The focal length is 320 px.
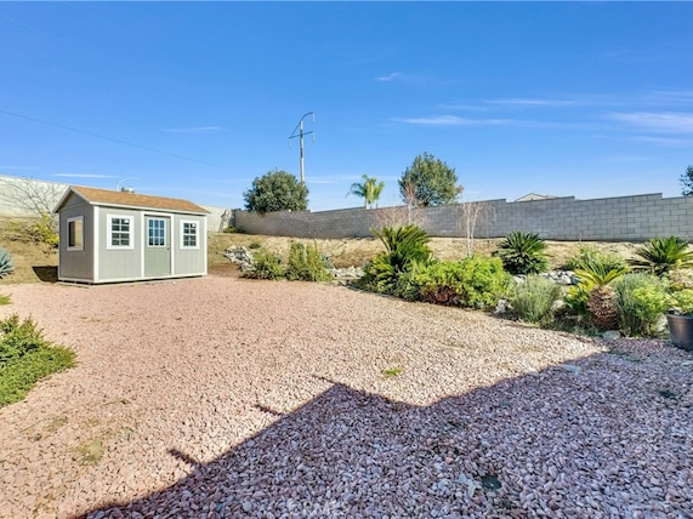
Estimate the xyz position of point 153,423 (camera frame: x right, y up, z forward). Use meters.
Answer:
(-1.44, -1.22, 2.36)

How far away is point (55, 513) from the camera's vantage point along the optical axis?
5.16 feet

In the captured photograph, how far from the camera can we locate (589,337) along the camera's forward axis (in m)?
4.65

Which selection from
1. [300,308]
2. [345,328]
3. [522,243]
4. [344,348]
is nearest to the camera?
[344,348]

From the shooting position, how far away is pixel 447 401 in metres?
2.72

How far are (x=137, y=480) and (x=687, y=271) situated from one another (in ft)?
38.5

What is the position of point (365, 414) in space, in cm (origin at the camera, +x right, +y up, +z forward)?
(15, -119, 251)

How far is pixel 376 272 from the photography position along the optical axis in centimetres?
855

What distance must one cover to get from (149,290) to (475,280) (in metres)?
7.95

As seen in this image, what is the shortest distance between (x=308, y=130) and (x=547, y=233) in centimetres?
1553

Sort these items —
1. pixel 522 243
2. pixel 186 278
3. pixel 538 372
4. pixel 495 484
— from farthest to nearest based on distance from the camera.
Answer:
1. pixel 186 278
2. pixel 522 243
3. pixel 538 372
4. pixel 495 484

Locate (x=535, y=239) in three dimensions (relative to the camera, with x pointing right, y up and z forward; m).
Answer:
(5.24, 0.56, 9.24)

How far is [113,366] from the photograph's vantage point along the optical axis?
344 cm

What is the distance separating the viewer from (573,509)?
157cm

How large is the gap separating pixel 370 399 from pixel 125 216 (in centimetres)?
969

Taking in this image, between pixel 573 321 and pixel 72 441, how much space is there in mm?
6516

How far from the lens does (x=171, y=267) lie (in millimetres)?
10423

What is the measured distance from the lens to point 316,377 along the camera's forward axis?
10.5 feet

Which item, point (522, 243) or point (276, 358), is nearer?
point (276, 358)

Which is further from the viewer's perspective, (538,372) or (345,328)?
(345,328)

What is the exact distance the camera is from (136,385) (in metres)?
3.00

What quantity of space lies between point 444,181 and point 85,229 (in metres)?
20.7

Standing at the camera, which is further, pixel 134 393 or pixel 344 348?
pixel 344 348
